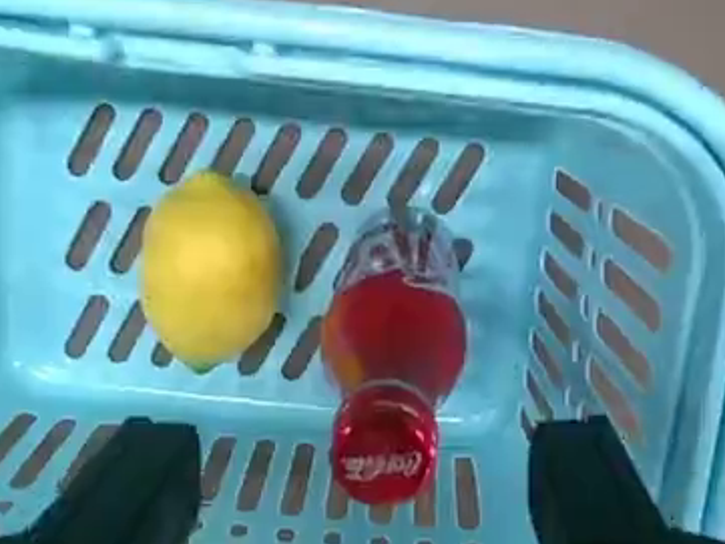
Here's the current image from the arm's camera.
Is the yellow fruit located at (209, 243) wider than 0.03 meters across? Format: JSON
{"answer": true}

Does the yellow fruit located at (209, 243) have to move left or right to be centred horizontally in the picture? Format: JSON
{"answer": "right"}

